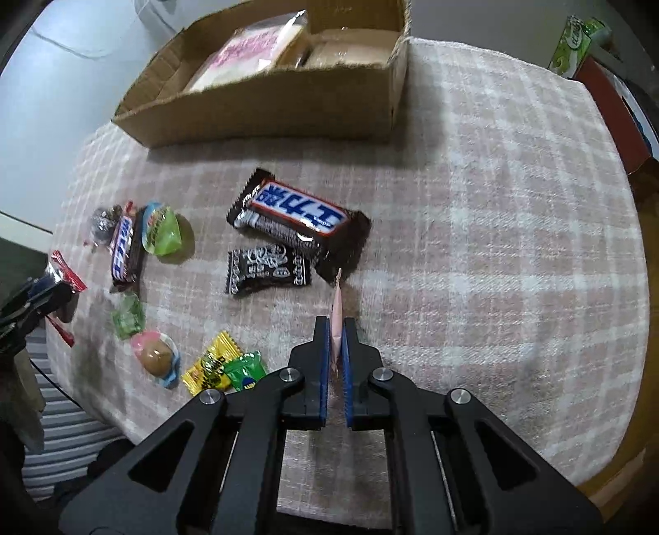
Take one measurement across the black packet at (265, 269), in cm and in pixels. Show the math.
Actual size ~ 2.3 cm
Edge pixels: (263, 246), (268, 286)
Size in pixels = sqrt((268 - 263)**2 + (286 - 246)**2) = 40 px
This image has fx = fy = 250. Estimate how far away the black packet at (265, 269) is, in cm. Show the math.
Distance = focal length * actual size / size in pixels = 250 * 2.3 / 40 = 14.4 cm
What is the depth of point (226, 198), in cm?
16.4
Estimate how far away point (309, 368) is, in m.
0.08
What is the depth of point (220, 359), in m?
0.13
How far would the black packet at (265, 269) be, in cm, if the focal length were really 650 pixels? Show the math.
Distance = focal length * actual size / size in pixels = 650 * 2.3 / 40 = 37.4 cm
